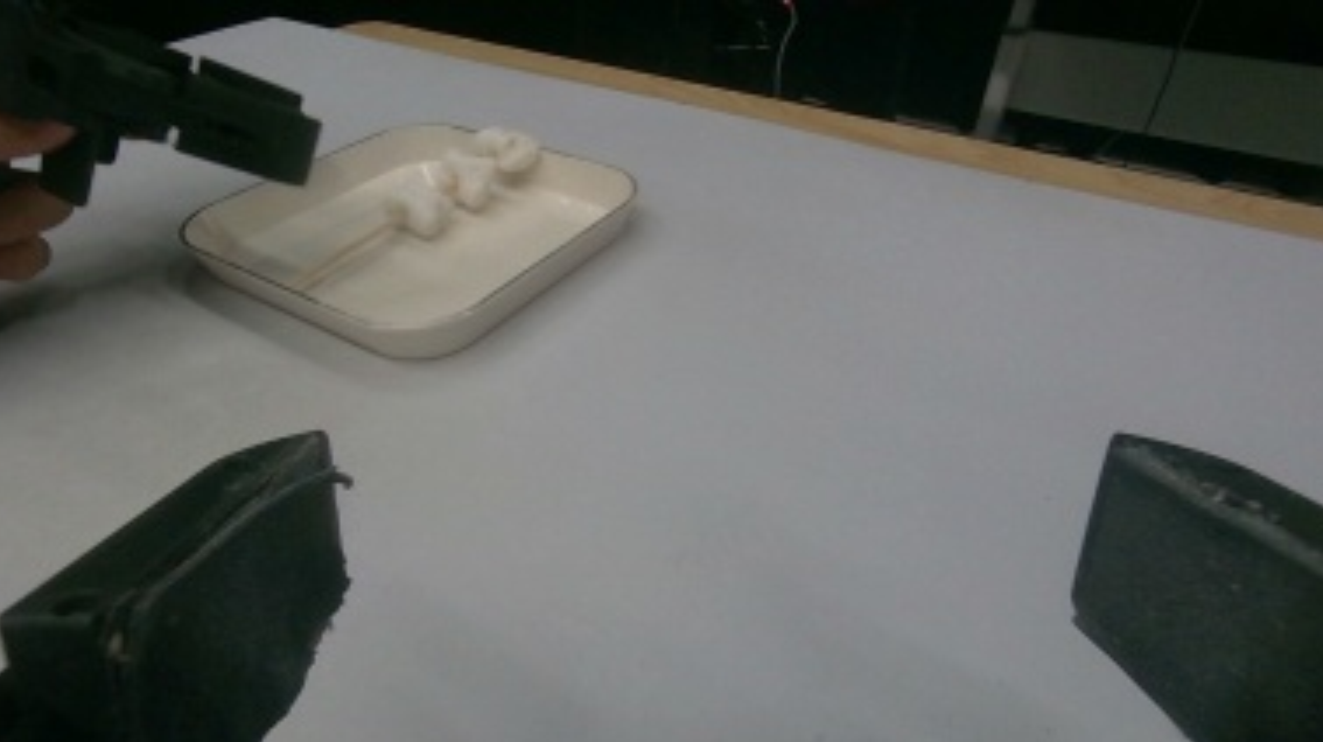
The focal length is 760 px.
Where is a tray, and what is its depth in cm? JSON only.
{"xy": [411, 292], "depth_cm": 29.8}
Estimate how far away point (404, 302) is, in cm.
29.2
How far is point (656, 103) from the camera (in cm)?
46.7
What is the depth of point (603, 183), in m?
0.346
